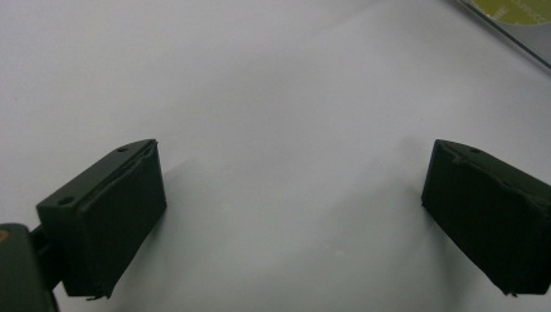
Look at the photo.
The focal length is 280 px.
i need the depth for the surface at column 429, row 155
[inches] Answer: 4.2
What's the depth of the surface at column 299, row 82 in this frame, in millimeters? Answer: 120
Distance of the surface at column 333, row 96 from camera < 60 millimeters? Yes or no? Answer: no
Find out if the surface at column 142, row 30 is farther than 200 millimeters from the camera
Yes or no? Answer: no
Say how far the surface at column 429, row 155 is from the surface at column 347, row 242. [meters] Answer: 0.047
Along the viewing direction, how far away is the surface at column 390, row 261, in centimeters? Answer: 9.3
